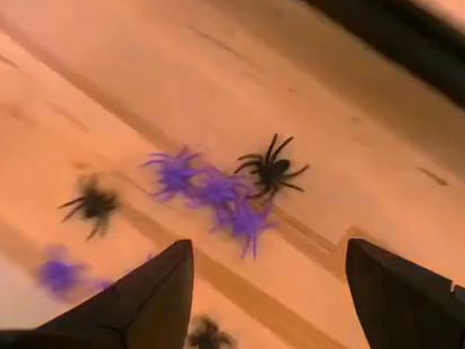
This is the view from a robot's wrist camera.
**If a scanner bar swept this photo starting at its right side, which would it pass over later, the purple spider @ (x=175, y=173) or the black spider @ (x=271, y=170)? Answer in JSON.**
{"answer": "the purple spider"}

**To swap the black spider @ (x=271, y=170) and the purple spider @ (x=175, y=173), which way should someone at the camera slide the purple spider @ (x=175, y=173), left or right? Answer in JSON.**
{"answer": "right"}

